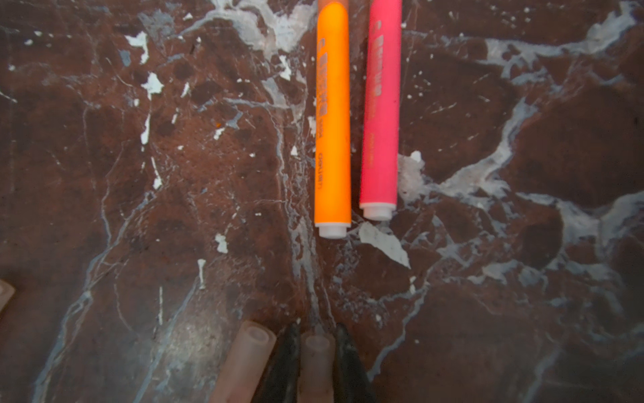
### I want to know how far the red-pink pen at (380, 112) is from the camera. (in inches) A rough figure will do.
4 in.

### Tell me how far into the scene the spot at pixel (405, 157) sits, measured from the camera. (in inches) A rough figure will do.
4 in.

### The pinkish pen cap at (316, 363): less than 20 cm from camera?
Yes.

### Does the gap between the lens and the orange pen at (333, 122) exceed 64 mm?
Yes.

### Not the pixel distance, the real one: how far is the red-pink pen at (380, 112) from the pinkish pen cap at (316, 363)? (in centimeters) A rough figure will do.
10 cm.

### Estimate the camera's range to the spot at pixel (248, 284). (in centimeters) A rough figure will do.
10 cm.

